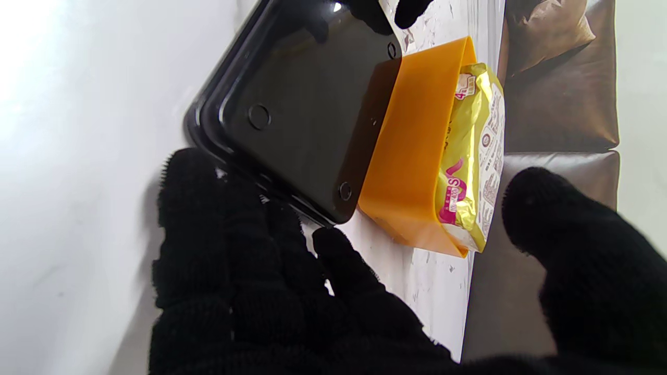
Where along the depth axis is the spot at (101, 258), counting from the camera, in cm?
About 10.2 centimetres
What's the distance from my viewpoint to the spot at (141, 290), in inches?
About 4.4 inches
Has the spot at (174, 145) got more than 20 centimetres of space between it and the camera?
No
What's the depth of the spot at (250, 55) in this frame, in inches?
About 4.4 inches
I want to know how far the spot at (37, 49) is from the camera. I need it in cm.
About 8.8 centimetres
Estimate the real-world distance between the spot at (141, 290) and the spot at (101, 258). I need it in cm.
About 2.0 centimetres
